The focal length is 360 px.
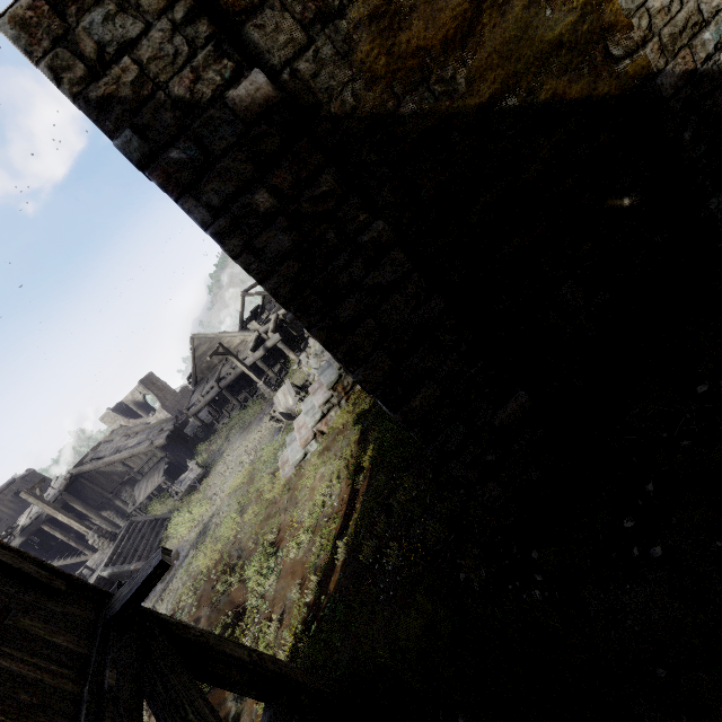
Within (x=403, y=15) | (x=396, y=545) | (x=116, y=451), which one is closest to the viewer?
(x=403, y=15)

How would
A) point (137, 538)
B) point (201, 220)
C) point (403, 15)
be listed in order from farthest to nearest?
1. point (137, 538)
2. point (403, 15)
3. point (201, 220)

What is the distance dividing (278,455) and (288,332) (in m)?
15.8

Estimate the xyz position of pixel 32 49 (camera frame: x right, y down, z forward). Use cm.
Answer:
(-255, -242, 280)

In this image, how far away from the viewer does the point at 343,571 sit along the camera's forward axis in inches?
309

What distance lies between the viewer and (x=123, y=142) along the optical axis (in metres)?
3.03

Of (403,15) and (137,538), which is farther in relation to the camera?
(137,538)

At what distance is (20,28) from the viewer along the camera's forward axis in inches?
109

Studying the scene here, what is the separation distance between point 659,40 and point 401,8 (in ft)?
9.47

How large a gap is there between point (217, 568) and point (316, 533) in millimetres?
4900

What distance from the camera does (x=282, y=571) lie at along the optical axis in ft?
32.8

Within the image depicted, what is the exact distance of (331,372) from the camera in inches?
529

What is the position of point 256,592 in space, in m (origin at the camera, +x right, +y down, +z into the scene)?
(-3.00, 6.67, 10.39)

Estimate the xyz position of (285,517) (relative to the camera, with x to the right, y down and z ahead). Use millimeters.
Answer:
(-2491, 5187, 11984)

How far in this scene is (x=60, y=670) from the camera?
2504 mm

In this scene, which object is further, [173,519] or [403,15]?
[173,519]

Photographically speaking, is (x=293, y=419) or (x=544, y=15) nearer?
(x=544, y=15)

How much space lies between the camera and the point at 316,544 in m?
9.24

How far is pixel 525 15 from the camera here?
3.81 meters

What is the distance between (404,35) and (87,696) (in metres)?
6.02

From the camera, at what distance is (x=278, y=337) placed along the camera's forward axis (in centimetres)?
2459

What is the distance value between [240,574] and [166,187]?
11844mm

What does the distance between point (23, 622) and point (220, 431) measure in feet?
87.9
